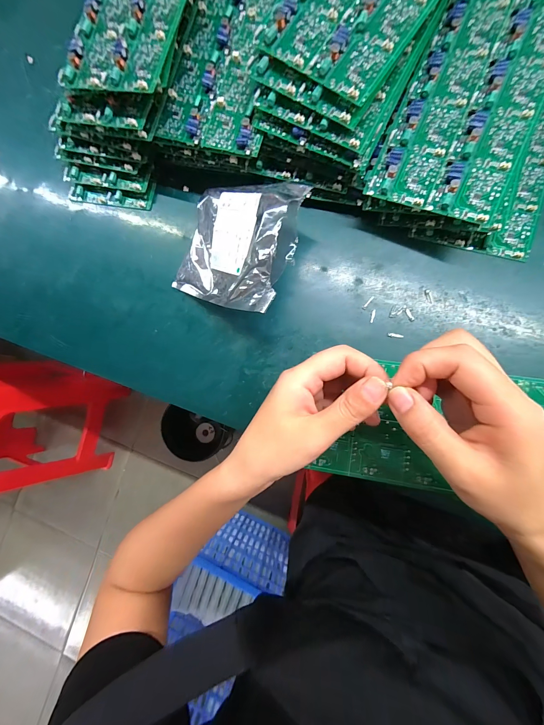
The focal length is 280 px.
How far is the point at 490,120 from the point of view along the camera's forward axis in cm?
22.9

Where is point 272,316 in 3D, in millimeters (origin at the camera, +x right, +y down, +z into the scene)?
(1, -46, 279)

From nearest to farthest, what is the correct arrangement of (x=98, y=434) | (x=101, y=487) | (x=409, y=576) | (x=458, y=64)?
1. (x=458, y=64)
2. (x=409, y=576)
3. (x=98, y=434)
4. (x=101, y=487)

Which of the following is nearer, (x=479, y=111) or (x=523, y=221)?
(x=479, y=111)

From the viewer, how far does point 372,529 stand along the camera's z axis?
1.312 feet

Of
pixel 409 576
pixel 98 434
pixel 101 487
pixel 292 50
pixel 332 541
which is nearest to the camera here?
pixel 292 50

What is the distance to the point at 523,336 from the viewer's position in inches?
9.82

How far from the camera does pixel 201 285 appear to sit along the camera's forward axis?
0.937 feet

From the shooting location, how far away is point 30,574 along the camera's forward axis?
49.16 inches

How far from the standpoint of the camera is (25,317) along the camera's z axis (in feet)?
1.04

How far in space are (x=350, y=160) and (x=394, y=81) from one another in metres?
0.07

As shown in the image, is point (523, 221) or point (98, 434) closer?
point (523, 221)

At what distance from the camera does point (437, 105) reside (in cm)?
24.0

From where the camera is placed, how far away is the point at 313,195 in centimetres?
27.7

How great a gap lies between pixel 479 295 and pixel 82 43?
1.418ft

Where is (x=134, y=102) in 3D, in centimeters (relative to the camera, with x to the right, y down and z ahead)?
(-13.0, -24.5, 26.2)

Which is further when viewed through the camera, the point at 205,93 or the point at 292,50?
the point at 205,93

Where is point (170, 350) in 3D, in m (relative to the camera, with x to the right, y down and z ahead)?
(-0.106, -0.013, 0.291)

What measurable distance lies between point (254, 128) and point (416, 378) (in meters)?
0.26

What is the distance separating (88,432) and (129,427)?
0.482ft

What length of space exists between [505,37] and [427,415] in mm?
334

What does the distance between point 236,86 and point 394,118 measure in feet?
0.48

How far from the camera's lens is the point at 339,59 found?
214 mm
